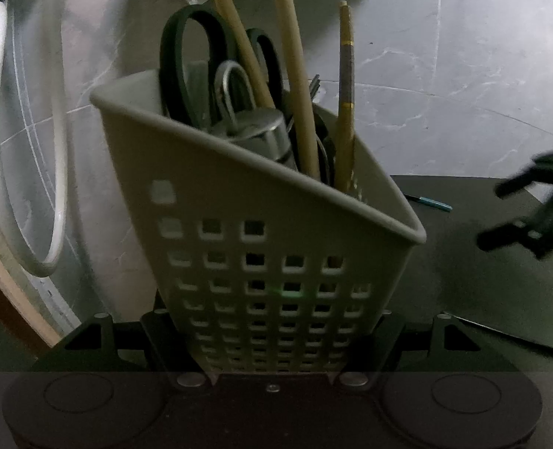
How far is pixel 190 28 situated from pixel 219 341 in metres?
0.38

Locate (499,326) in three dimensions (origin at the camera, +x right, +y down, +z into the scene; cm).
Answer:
(21.3, 9.5, 18.5)

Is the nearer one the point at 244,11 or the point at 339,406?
the point at 339,406

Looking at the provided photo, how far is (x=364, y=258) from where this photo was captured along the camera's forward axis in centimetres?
6.3

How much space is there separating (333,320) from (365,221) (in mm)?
35

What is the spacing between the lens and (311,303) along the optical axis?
7.4 centimetres

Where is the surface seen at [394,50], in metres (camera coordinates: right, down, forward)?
(0.189, -0.279, 0.348)

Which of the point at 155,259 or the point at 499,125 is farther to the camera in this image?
the point at 499,125

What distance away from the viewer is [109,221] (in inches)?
16.76

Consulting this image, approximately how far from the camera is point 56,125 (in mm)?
273

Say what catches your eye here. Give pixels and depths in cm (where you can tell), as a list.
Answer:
- loop handle (255, 126)
- slim gold-banded stick (346, 89)
- dark tabletop (455, 274): 24.4 cm
- pale perforated utensil caddy (270, 245): 6.3 cm
- grey marbled wall (455, 71): 37.6 cm

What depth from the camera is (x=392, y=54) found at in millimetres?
352

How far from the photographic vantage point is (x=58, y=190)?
1.015 feet

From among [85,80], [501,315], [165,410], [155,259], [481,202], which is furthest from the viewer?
[481,202]

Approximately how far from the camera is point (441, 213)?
34.1 cm

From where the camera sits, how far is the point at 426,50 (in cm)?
35.1

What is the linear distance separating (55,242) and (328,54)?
457mm
